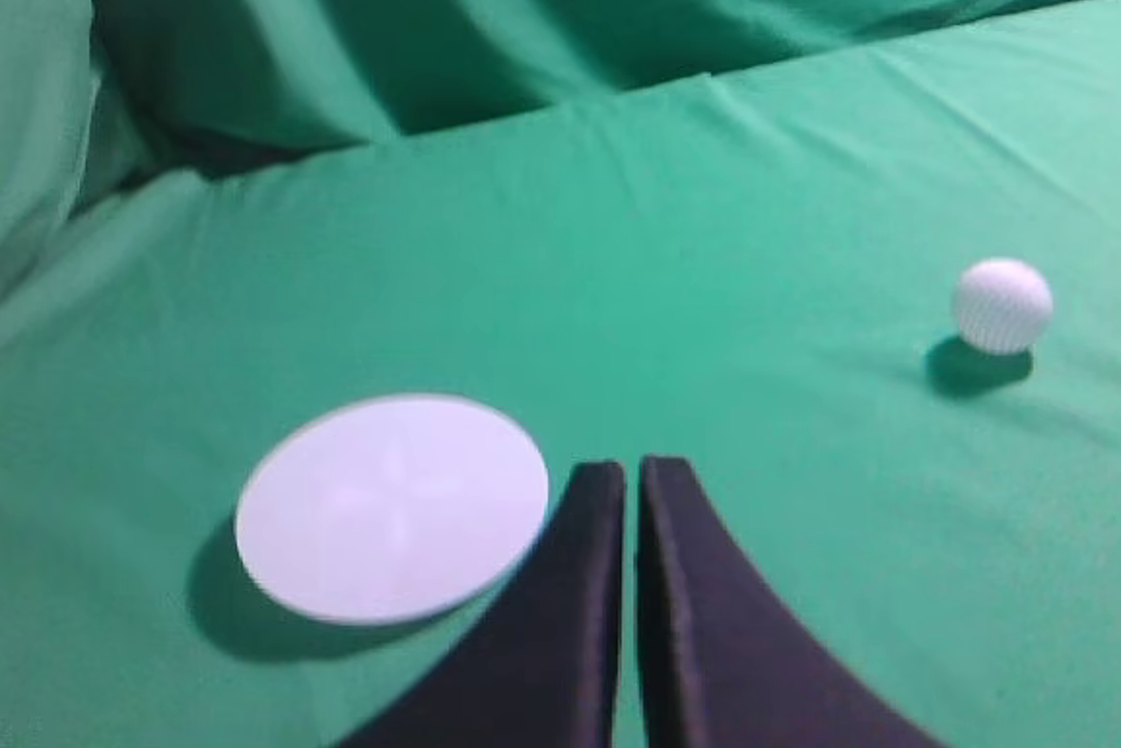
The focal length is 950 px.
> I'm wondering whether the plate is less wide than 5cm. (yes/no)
No.
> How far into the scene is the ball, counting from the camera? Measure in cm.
39
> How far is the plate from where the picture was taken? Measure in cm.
37
